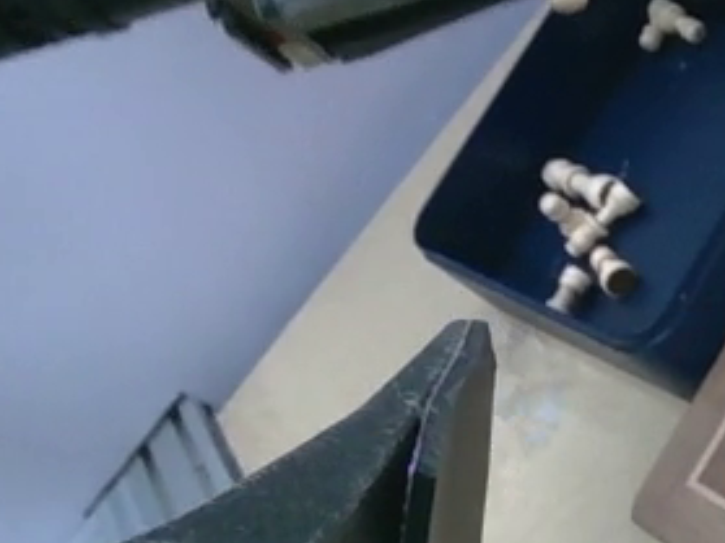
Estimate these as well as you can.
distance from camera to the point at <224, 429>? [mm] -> 716 mm
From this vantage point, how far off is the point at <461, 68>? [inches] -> 28.8 in
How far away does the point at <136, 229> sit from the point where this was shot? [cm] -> 70.4 cm
